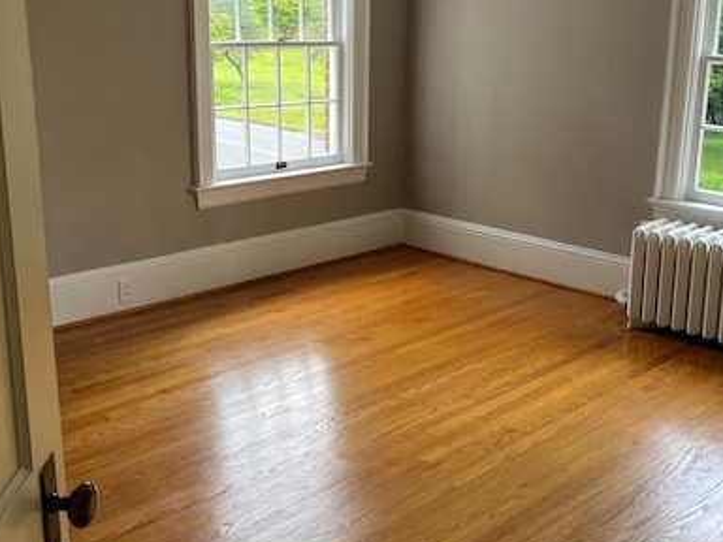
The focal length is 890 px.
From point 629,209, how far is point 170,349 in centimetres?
250

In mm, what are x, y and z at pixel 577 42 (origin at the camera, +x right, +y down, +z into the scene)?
(1182, -1254, 4781)

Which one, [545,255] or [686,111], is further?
[545,255]

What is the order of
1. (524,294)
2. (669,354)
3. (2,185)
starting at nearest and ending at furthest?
(2,185) < (669,354) < (524,294)

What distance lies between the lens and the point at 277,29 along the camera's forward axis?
5.03 m

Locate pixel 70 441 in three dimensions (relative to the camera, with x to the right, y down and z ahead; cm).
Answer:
(-105, 62, 334)

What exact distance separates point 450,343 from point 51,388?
333cm

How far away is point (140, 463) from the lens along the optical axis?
125 inches

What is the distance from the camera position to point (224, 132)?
4.97 metres

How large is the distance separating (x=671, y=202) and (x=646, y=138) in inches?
14.6

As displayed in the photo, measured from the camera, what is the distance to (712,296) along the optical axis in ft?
13.5

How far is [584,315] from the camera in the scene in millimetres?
4700

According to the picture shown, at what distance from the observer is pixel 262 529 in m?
2.79

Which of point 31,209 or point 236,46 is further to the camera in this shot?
point 236,46

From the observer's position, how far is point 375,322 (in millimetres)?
4581

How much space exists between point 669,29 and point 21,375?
13.5ft

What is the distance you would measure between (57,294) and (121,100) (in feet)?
3.25

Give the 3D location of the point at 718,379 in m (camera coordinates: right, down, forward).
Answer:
(1.59, 0.48, 3.90)

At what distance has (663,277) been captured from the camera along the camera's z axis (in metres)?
4.29

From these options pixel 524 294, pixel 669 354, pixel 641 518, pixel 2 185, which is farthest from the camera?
pixel 524 294

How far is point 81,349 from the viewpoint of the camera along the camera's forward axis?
420cm

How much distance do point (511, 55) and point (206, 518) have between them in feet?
10.9
